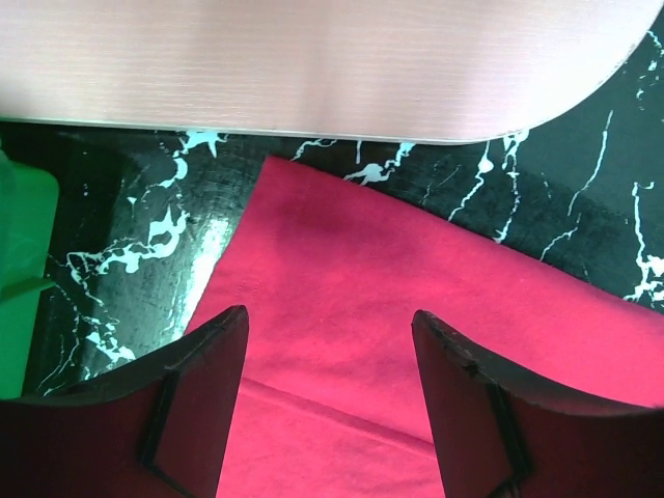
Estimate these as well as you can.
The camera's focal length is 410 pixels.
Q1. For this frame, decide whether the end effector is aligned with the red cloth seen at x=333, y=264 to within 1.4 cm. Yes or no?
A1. No

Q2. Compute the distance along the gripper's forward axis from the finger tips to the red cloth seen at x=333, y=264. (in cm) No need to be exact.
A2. I'd say 4 cm.

